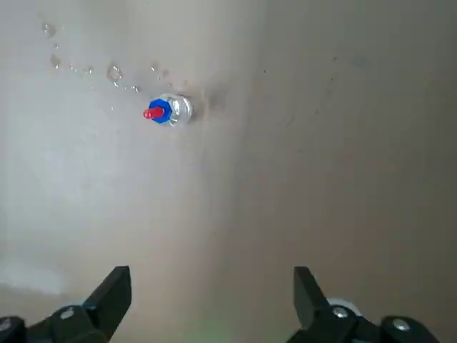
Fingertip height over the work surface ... 0.377 m
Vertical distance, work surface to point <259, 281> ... 0.000 m
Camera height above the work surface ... 0.516 m
